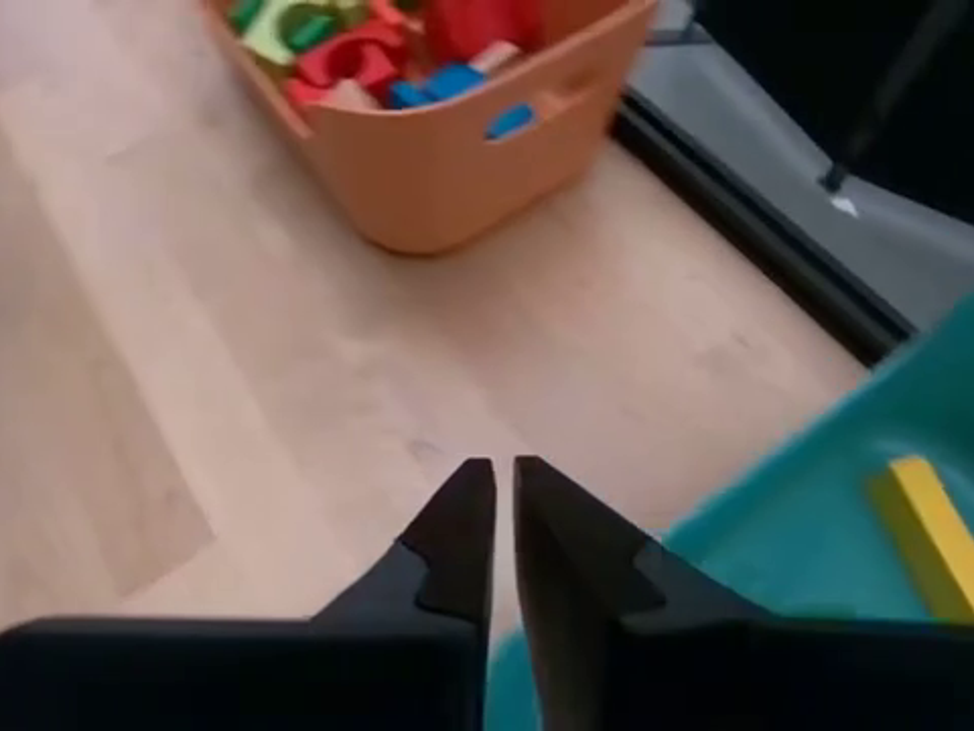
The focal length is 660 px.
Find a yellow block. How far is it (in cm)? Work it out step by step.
Pixel: (950, 569)
Endpoints: (910, 571), (971, 535)
Size in pixels = sqrt((971 - 910)^2 + (571 - 535)^2) = 71 px
Real size: about 2.7 cm
Depth = focal length * real size / size in pixels = 660 * 2.7 / 71 = 25.1 cm
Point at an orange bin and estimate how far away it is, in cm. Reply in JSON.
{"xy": [427, 181], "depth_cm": 28.9}
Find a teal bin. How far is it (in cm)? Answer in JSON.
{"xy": [968, 403], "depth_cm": 26.4}
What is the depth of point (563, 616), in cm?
7.3
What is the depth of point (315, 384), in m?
0.33
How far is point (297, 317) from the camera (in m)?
0.34
